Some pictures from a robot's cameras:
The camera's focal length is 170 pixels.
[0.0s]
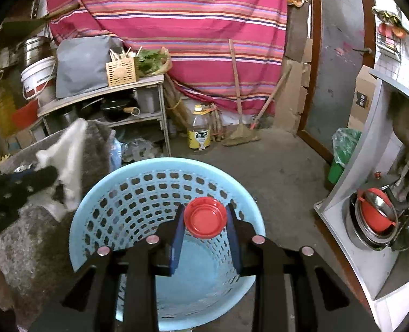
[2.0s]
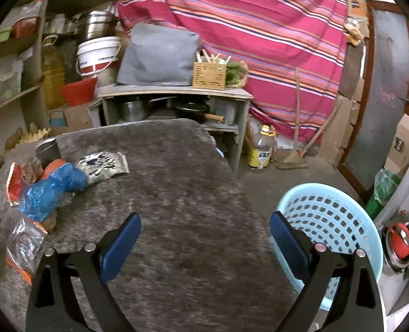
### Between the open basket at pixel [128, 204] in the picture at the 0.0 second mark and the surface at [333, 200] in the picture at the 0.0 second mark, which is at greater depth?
the surface at [333, 200] in the picture at the 0.0 second mark

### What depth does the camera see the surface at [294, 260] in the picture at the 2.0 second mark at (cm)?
roughly 6.9 cm

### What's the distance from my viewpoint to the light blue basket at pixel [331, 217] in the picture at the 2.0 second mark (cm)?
roughly 28.2 cm

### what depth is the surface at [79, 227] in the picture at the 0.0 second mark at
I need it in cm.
roughly 16.8 cm

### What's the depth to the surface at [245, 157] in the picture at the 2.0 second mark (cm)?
roughly 124.5 cm

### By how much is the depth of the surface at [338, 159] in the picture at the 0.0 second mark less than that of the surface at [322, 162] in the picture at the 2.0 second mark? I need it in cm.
72.3 cm

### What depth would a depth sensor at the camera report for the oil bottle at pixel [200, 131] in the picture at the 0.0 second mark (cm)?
roughly 106.2 cm

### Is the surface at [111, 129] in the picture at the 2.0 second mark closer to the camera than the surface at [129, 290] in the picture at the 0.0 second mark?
no

